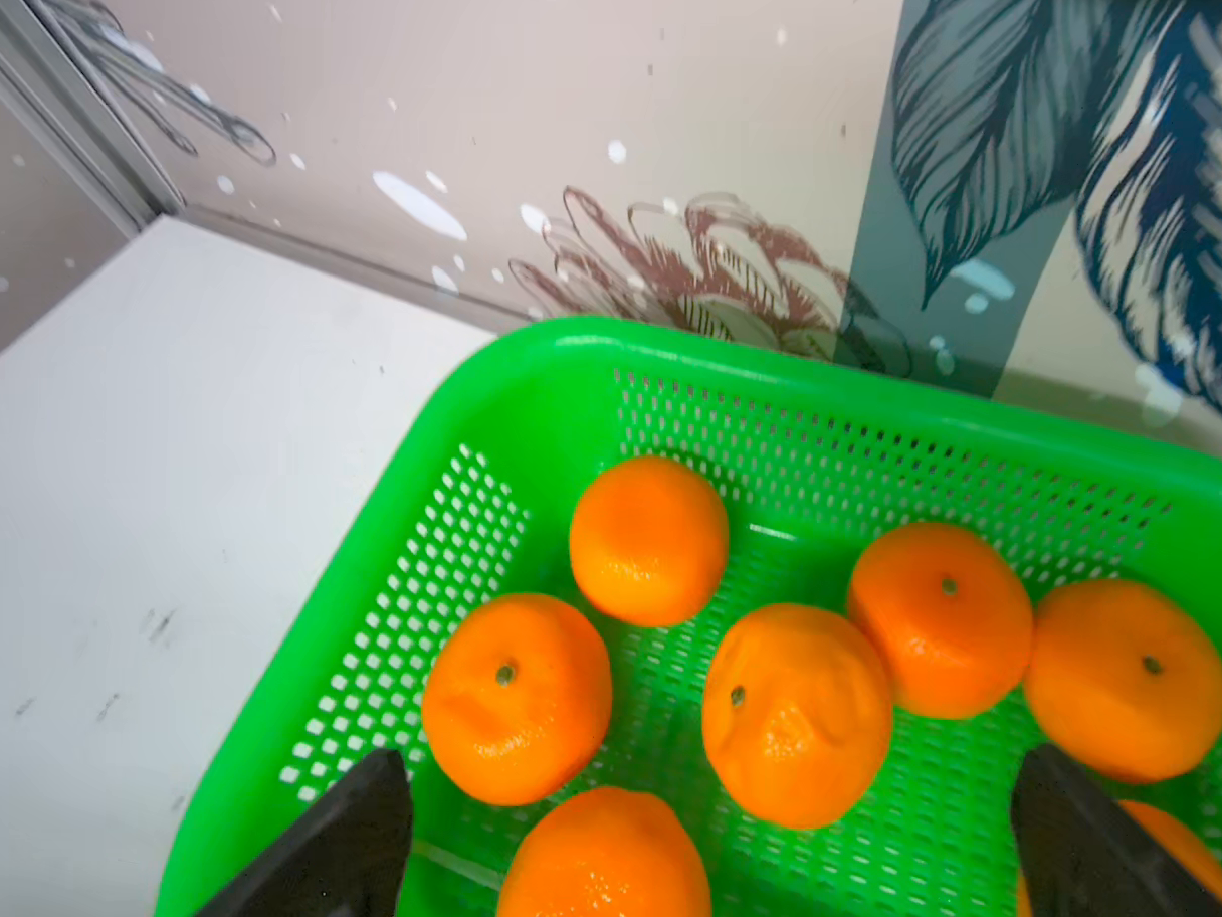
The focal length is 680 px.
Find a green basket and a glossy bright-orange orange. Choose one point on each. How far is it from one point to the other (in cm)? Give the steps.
Green basket: pixel (860, 911), depth ≈ 26.8 cm
Glossy bright-orange orange: pixel (606, 890), depth ≈ 22.5 cm
Difference across the image ≈ 10.1 cm
Depth difference = 26.8 - 22.5 = 4.3 cm
Straight-line distance = √(difference across the image² + depth difference²) = √(10.1² + 4.3²) = 11.0 cm
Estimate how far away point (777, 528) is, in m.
0.353
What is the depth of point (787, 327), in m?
0.389
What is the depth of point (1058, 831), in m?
0.084
